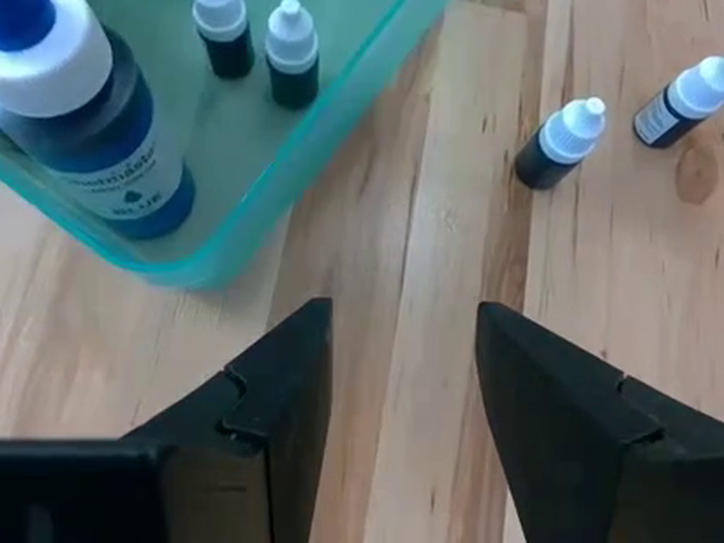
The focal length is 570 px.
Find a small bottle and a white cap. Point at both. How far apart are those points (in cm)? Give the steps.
Small bottle: at (686, 103), depth ≈ 20.4 cm
White cap: at (291, 39), depth ≈ 19.2 cm
Difference across the image ≈ 14.1 cm
Depth difference = 20.4 − 19.2 = 1.2 cm
Distance = √(difference across the image² + depth difference²) = √(14.1² + 1.2²) = 14.2 cm
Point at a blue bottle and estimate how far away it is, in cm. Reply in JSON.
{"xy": [51, 66], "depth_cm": 11.7}
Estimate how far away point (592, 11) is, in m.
0.25
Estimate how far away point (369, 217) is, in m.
0.21
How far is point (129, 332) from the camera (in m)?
0.19
